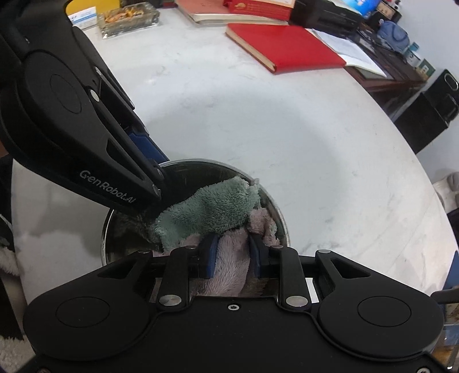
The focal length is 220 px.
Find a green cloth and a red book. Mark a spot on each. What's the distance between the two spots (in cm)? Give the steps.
Green cloth: at (219, 207), depth ~ 13.3 cm
Red book: at (283, 48), depth ~ 35.8 cm
Difference in the image plane ~ 31.8 cm
Depth difference = 35.8 - 13.3 = 22.5 cm
Distance = sqrt(difference in the image plane**2 + depth difference**2) = sqrt(31.8**2 + 22.5**2) = 39.0 cm
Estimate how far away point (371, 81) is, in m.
0.521
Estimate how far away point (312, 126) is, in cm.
29.6
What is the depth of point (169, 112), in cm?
25.6
